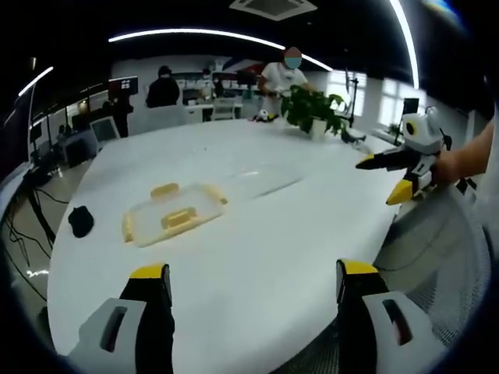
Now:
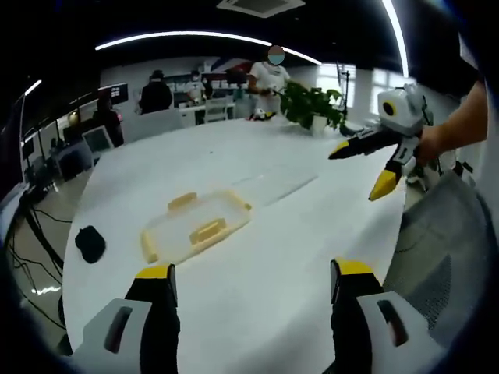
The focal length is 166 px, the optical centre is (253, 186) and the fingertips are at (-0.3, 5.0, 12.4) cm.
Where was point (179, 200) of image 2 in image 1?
[161, 189]
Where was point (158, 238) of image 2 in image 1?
[136, 220]
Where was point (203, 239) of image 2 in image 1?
[175, 225]
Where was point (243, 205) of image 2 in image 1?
[219, 199]
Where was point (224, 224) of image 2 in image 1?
[194, 213]
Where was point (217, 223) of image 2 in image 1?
[187, 212]
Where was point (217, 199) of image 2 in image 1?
[196, 192]
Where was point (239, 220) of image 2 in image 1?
[212, 212]
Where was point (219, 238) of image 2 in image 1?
[191, 225]
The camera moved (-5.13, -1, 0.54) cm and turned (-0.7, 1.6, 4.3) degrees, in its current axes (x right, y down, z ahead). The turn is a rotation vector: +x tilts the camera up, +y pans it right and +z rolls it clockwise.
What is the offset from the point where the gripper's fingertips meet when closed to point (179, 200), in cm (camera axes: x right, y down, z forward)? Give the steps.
Same point in image 1: (161, 189)
Lens distortion: too large to triangulate
Depth ≈ 27.5 cm
Right of the camera ≈ -13.2 cm
Down from the camera ≈ 2.5 cm
From the fingertips = (right, down, depth) - fingertips = (-13.2, 2.5, 27.5) - (-0.3, 5.0, 12.4) = (-12.9, -2.5, 15.1) cm
If I closed now, would that point be between the fingertips? no
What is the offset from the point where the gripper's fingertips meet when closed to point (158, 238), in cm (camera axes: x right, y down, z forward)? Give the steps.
Same point in image 1: (136, 220)
Lens distortion: too large to triangulate
Depth ≈ 23.2 cm
Right of the camera ≈ -15.7 cm
Down from the camera ≈ 8.5 cm
From the fingertips = (right, down, depth) - fingertips = (-15.7, 8.5, 23.2) - (-0.3, 5.0, 12.4) = (-15.4, 3.5, 10.8) cm
If I closed now, would that point be between the fingertips? no
